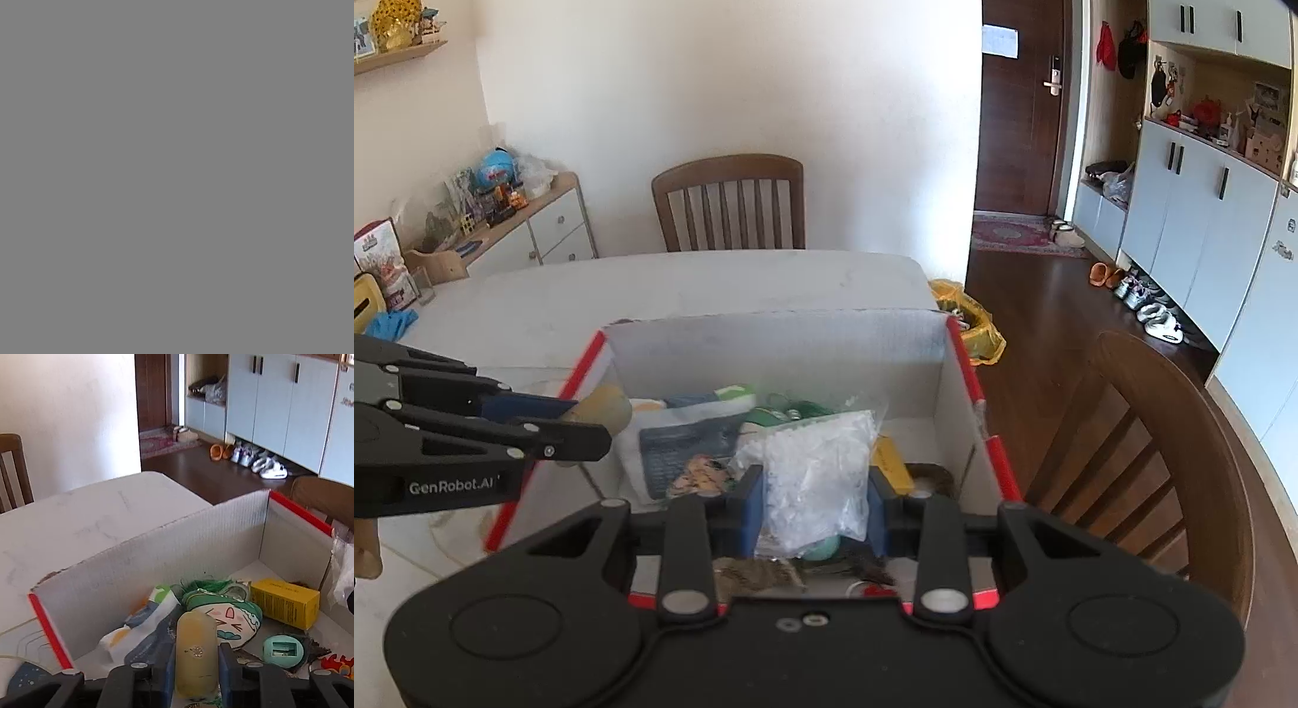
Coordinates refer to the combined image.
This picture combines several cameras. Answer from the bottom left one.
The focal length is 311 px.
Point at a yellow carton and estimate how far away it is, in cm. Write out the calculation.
Position in the image: (284, 602)
Endpoints: (277, 621), (289, 582)
Apparent size = √((289 - 277)² + (621 - 582)²) = 41 px
True size ≈ 4.2 cm
Depth = focal length × true size / apparent size = 311 × 4.2 / 41 = 31.9 cm
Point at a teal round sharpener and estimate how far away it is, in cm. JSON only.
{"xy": [283, 653], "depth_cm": 27.3}
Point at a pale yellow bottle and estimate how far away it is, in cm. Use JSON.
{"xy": [195, 653], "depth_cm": 14.4}
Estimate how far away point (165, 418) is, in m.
2.971
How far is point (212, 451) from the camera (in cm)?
251.0
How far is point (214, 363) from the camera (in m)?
2.590
